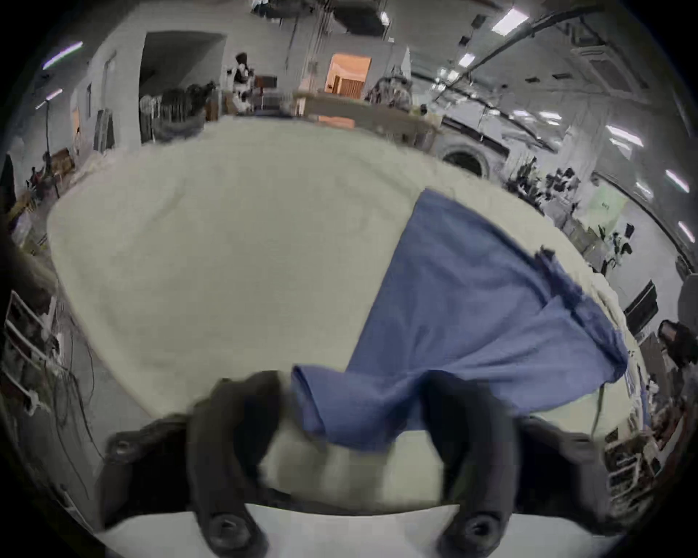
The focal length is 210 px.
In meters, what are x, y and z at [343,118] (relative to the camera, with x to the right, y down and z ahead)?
(-0.033, -0.825, 0.855)

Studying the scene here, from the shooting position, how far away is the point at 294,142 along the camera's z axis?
0.436 meters

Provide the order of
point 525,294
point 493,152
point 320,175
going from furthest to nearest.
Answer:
point 493,152 → point 320,175 → point 525,294

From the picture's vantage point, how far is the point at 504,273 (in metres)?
0.250

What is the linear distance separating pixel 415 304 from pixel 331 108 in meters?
1.079

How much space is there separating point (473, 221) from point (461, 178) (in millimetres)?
426

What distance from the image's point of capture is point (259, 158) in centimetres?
32.8

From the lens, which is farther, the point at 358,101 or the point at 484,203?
the point at 358,101

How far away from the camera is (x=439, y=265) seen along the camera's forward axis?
0.746ft

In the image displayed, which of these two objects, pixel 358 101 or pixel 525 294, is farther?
pixel 358 101

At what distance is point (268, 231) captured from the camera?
203 millimetres

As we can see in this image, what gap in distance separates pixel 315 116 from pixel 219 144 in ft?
2.340

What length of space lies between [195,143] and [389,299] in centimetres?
60.2

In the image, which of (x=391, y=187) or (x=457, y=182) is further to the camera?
(x=457, y=182)

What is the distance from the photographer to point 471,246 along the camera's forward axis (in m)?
0.273

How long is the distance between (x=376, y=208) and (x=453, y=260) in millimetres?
127

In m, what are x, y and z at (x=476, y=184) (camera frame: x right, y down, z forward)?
(0.498, -0.373, 0.656)

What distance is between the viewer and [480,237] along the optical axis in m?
0.299

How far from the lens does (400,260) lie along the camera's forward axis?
8.59 inches

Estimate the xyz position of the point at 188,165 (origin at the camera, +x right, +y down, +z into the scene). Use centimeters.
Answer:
(-30.9, -21.9, 27.7)

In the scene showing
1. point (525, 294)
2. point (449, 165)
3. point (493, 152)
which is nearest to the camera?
point (525, 294)

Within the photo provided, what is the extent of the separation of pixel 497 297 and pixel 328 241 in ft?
0.696

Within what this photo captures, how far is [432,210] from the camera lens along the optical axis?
0.318m
